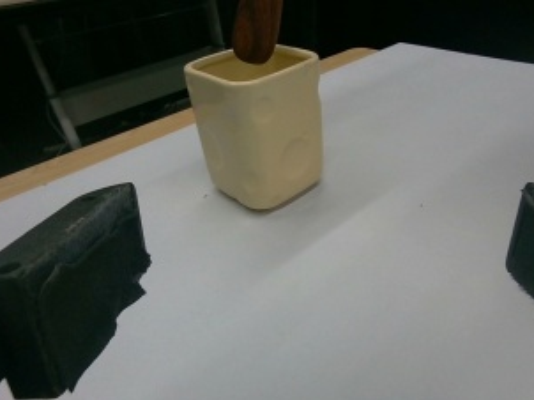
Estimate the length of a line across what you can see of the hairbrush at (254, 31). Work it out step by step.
Real size ≈ 3.3 cm
Endpoints: (234, 31), (278, 31)
Size in pixels = 278 − 234 = 44 px
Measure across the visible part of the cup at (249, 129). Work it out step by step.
Real size ≈ 9.7 cm
Endpoints: (199, 134), (320, 123)
Size in pixels = √((320 − 199)² + (134 − 123)²) = 121 px
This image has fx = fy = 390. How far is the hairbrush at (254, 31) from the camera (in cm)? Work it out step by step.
Depth = focal length × real size ÷ size in pixels = 390 × 3.3 ÷ 44 = 29.2 cm
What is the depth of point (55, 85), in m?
1.435
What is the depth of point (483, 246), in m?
0.271
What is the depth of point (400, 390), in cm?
19.3
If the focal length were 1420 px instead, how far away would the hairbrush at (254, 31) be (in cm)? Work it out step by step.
Depth = focal length × real size ÷ size in pixels = 1420 × 3.3 ÷ 44 = 106.5 cm
